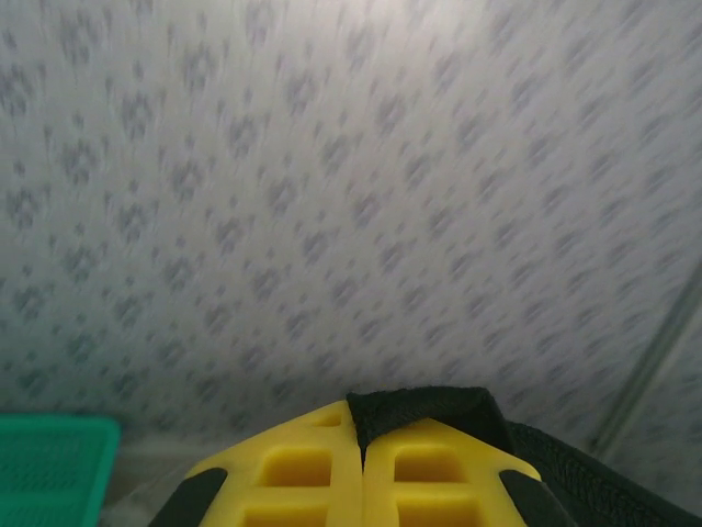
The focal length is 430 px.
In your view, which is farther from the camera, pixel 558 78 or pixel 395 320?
pixel 395 320

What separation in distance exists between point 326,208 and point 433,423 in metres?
0.515

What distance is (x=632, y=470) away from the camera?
2.891 feet

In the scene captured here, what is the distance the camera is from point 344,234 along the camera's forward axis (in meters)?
0.601

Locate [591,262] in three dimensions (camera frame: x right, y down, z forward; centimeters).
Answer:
(40.2, -0.2, 73.0)

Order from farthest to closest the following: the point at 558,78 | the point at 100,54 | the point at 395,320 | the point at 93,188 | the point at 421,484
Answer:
the point at 395,320 > the point at 558,78 > the point at 93,188 > the point at 100,54 > the point at 421,484

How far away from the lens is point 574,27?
0.549m

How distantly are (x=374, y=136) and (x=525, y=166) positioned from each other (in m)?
0.233

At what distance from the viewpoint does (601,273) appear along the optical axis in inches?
29.35

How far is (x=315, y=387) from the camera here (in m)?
0.708

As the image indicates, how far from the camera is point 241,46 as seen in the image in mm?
473

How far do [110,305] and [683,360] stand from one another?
3.254 feet

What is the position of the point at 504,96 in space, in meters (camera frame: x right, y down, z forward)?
(0.196, -0.222, 0.567)

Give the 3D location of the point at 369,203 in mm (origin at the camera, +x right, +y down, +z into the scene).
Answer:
(17, -83, 590)

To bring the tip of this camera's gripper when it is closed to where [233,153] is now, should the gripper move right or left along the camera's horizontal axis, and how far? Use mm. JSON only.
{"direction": "left", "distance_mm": 151}

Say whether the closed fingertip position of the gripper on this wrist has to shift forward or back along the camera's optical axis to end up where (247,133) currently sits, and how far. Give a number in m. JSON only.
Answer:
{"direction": "forward", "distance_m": 0.422}

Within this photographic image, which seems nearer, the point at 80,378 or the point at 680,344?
the point at 80,378

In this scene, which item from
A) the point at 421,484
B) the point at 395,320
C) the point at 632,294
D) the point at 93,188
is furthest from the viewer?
the point at 632,294

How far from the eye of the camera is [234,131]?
510 mm

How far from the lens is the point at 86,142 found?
0.479 m

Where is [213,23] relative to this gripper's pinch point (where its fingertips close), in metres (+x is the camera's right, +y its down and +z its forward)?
(-0.155, -0.293, 0.365)

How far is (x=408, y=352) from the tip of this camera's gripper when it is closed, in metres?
0.645

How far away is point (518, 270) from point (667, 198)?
279 millimetres

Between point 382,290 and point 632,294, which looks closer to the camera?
point 382,290

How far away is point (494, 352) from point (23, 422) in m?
0.702

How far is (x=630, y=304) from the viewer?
0.795m

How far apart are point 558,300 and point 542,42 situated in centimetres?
41.9
